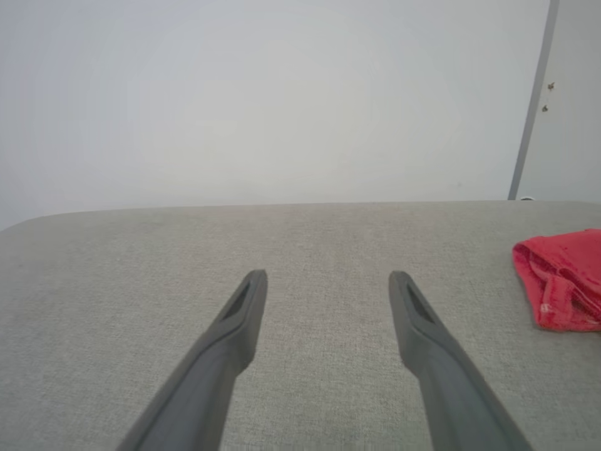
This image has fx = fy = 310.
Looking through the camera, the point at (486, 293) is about 24.8 centimetres away.
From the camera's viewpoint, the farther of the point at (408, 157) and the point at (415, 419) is the point at (408, 157).
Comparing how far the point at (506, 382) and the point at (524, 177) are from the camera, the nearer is the point at (506, 382).
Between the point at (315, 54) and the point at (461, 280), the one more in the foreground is the point at (461, 280).
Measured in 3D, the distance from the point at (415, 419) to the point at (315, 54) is 55.3 centimetres.
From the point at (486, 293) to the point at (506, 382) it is 8.3 centimetres.
